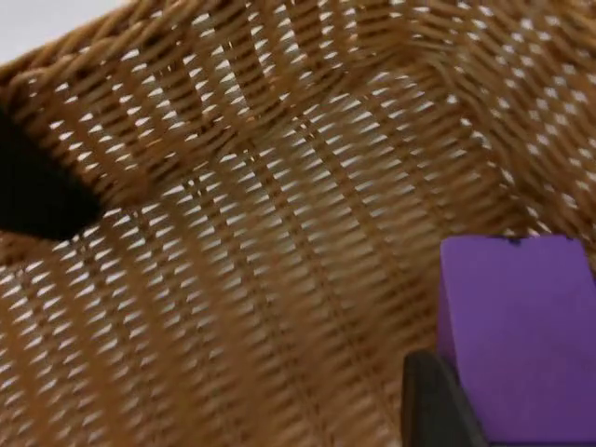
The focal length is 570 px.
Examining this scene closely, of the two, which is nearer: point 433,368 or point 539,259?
point 433,368

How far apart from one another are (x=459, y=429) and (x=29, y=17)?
1.313ft

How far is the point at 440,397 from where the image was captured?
0.312 ft

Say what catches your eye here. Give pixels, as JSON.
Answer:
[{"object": "purple block", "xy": [517, 335]}]

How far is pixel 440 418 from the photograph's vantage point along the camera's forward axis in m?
0.088

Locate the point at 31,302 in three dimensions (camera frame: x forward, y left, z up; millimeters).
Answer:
(231, 107, -25)

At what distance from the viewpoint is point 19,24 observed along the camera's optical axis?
38.0 cm

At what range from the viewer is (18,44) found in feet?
1.232

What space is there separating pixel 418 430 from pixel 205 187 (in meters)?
0.170

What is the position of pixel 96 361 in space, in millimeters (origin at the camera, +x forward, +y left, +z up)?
(224, 78, -48)

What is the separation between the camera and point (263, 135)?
0.240 metres

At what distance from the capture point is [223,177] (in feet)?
0.778

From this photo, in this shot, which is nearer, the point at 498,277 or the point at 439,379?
the point at 439,379

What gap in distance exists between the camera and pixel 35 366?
22.5 cm

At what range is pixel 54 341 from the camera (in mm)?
227

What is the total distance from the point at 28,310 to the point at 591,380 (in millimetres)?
204

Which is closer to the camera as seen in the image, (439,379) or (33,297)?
(439,379)

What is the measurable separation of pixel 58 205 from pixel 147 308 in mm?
52
